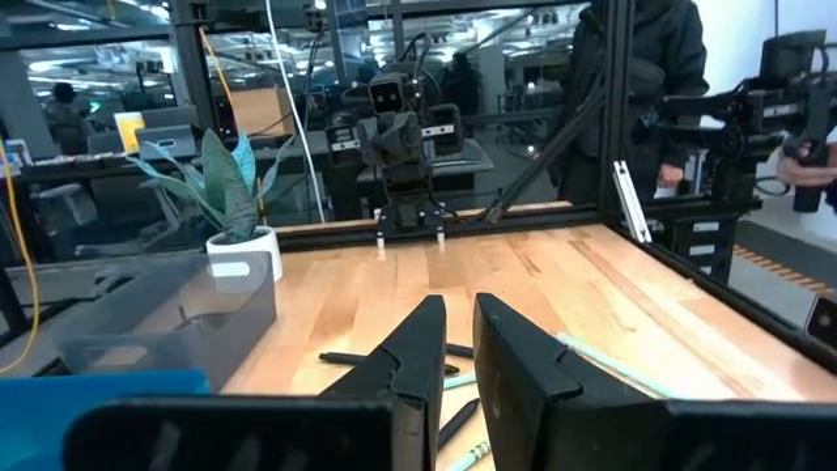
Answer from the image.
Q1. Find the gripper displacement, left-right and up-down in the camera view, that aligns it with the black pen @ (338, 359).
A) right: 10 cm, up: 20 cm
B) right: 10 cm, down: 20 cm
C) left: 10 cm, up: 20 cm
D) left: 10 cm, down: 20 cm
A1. D

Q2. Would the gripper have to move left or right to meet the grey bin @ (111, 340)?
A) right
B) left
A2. B

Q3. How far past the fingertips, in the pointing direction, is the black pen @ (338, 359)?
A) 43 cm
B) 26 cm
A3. B

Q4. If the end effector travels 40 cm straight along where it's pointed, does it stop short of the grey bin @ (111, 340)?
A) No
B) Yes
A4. A

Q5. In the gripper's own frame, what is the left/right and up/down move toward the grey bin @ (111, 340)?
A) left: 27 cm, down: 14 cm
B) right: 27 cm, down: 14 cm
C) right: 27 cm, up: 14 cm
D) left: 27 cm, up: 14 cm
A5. A

